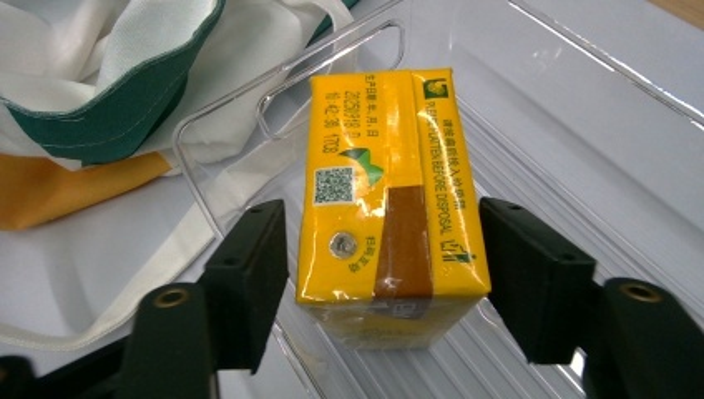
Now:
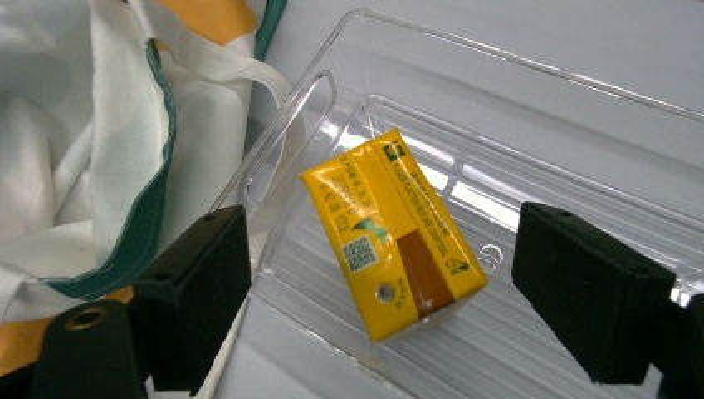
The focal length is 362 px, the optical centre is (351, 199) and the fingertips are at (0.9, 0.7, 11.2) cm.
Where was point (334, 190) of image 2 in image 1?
[341, 104]
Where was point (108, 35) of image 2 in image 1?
out of view
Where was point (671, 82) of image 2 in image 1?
out of view
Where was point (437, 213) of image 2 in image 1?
[458, 178]
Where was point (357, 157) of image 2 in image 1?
[388, 80]
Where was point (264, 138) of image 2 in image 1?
[303, 56]
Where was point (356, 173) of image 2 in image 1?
[376, 96]
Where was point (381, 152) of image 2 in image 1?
[419, 84]
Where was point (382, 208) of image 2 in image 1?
[389, 145]
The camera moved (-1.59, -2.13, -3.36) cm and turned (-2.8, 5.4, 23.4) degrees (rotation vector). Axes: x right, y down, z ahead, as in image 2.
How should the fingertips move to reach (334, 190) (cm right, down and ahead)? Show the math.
Same point in image 1: (341, 104)
Lens distortion: small
Without the rotation = (341, 104) rotated by (2.8, -5.4, -23.4) degrees = (266, 103)
Disparity in y = 103 - 190 = -87 px
Pixels from centre = 103 - 199 = -96 px
Depth = (focal length * move down - pixels from centre * move ahead) / disparity = (362 * (-2.13) - (-96) * (-3.36)) / (-87) = (-771.06 - 322.56) / (-87) = -1093.62 / (-87) = 12.6 cm
Right of the camera = (x - centre x) * depth / focal length = (334 - 351) * 12.6 / 362 = -0.6 cm
Down from the camera = (y - centre y) * depth / focal length = (190 - 199) * 12.6 / 362 = -0.3 cm
Offset = (right, down, depth) - fingertips = (-0.6, -0.3, 12.6) - (0.9, 0.7, 11.2) = (-1.5, -1.0, 1.4) cm
Between the fingers? no
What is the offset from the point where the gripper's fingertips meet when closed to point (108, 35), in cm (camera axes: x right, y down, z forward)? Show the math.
Same point in image 1: out of view, so can't triangulate
Depth: about 20.4 cm
Right of the camera = (x - centre x) * depth / focal length = (108 - 351) * 20.4 / 362 = -13.7 cm
Down from the camera = (y - centre y) * depth / focal length = (35 - 199) * 20.4 / 362 = -9.2 cm
Offset = (right, down, depth) - fingertips = (-13.7, -9.2, 20.4) - (0.9, 0.7, 11.2) = (-14.6, -9.9, 9.2) cm
Between the fingers? no
